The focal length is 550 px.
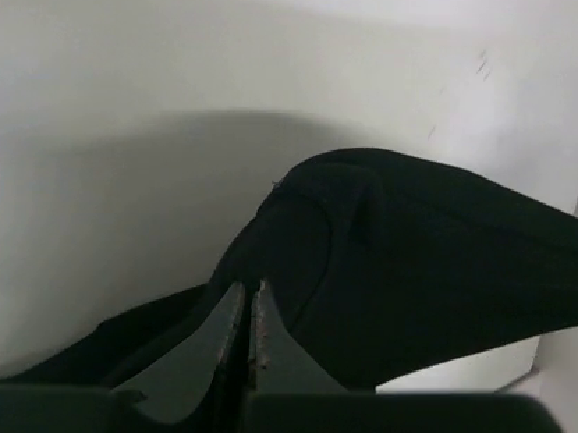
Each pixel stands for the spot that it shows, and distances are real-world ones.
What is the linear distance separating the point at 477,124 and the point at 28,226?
15.75 inches

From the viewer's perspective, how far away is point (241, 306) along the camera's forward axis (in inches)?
4.84

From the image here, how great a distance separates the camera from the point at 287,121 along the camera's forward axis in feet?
1.178

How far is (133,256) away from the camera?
311 millimetres

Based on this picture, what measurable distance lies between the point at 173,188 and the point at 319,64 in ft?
0.427

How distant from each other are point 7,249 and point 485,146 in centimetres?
43.2

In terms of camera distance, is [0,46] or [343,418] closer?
[343,418]

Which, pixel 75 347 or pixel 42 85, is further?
pixel 75 347

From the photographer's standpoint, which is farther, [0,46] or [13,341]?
[13,341]

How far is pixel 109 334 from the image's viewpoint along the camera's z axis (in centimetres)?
30.7

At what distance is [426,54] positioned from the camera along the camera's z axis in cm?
43.5

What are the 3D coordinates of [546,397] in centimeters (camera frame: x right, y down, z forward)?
(37.9, 26.7, 80.6)

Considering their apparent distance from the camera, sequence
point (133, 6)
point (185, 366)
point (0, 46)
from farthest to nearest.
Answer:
point (133, 6), point (0, 46), point (185, 366)

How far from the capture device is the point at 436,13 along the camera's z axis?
42.9 centimetres

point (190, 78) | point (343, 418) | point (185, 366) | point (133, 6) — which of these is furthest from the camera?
point (190, 78)

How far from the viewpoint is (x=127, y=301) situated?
12.47 inches

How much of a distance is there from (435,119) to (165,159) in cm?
25.4

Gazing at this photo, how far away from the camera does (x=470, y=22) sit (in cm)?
46.1

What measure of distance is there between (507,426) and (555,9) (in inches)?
24.05

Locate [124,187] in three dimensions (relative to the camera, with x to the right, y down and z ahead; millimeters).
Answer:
(-90, -16, 296)

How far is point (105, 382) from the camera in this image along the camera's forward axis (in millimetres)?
281

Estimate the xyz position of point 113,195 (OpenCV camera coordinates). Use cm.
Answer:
(-9.5, -1.1, 29.3)

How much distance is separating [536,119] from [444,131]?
16.9 cm
